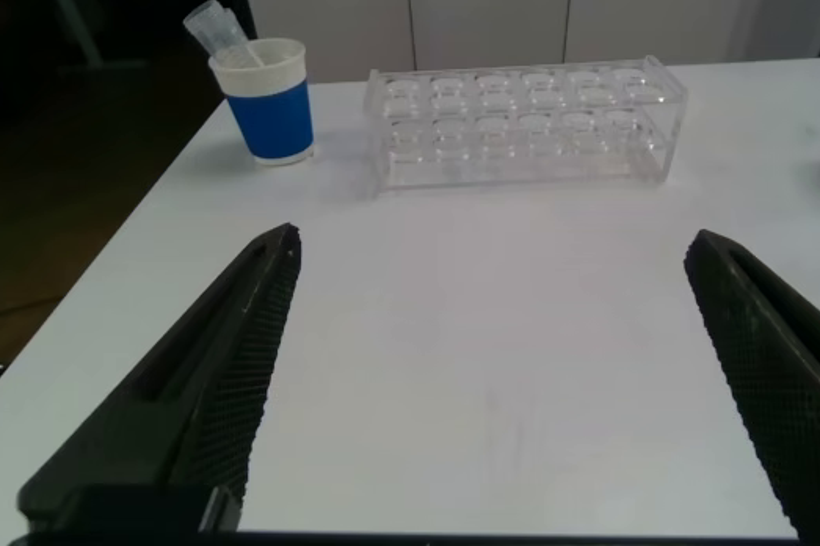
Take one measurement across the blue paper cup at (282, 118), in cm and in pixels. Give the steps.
True size ≈ 10.9 cm
Endpoints: (251, 42), (299, 160)
Size in the image = √((299 − 251)² + (160 − 42)²) = 127 px
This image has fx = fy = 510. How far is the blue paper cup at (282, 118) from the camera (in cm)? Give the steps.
Depth = focal length × true size / size in the image = 510 × 10.9 / 127 = 43.8 cm
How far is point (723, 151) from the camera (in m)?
0.441
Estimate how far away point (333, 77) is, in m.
1.241
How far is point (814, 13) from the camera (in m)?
1.153
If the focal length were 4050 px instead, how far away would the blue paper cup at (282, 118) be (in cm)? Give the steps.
Depth = focal length × true size / size in the image = 4050 × 10.9 / 127 = 347.6 cm
